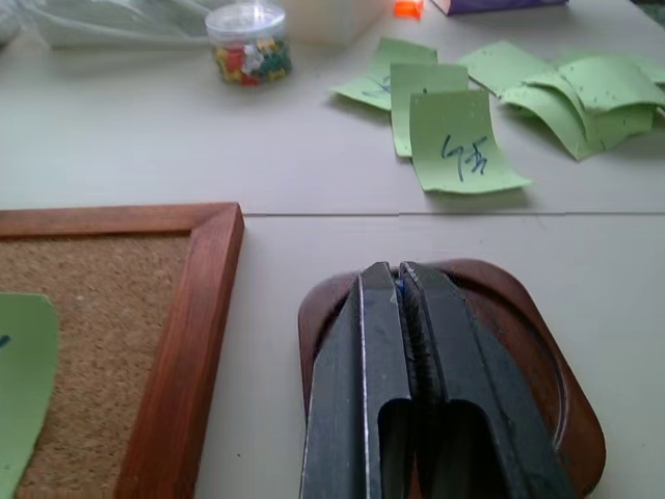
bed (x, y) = can't see any bed
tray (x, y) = 539,343
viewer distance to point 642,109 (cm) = 24.4
